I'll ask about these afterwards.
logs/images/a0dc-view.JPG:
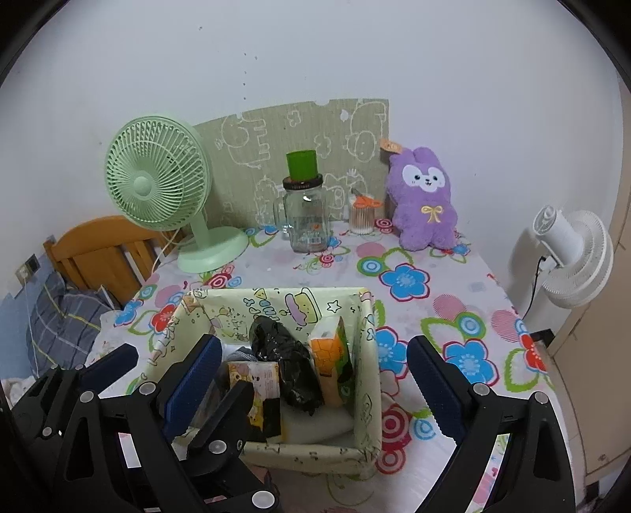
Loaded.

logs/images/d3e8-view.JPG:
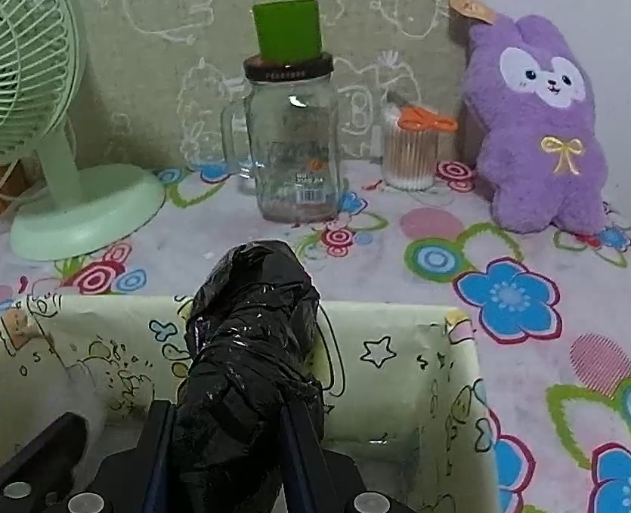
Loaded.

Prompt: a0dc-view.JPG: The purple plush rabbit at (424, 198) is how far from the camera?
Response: 0.401 m

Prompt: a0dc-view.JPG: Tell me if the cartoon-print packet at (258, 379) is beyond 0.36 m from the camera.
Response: no

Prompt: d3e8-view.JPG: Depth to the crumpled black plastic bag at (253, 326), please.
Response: 0.120 m

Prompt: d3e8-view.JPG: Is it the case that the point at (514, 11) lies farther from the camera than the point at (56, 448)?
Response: yes

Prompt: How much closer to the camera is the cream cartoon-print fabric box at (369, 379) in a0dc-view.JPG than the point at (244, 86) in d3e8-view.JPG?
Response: 0.326 m

